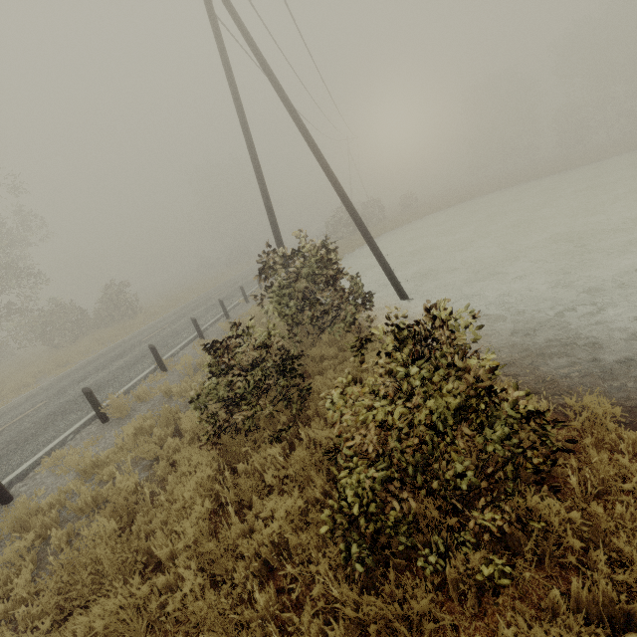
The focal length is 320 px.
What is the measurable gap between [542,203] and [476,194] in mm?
14928

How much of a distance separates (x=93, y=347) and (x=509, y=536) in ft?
77.3

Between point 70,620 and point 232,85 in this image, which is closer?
point 70,620

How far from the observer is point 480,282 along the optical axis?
10.3 meters

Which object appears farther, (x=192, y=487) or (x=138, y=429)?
(x=138, y=429)

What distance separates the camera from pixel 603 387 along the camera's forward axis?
452 cm

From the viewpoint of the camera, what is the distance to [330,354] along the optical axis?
773cm

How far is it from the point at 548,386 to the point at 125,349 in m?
16.2

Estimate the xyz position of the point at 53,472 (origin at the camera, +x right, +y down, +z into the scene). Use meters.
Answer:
(-5.66, 3.28, 6.79)

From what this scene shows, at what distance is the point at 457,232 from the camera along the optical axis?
19938 millimetres

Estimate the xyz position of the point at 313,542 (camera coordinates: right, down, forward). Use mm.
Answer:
(-57, 2319, 3291)

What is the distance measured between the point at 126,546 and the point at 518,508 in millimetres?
4491

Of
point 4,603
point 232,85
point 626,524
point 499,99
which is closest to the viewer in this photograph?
point 626,524

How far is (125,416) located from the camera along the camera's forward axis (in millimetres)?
8406

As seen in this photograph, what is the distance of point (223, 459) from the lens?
5000 millimetres

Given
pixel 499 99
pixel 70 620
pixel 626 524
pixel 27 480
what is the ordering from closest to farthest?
pixel 626 524, pixel 70 620, pixel 27 480, pixel 499 99

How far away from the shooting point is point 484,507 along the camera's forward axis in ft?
10.7

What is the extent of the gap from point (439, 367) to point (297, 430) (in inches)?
154

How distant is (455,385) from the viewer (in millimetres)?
2326

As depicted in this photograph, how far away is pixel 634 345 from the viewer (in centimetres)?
518

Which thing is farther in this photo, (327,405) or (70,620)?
(70,620)
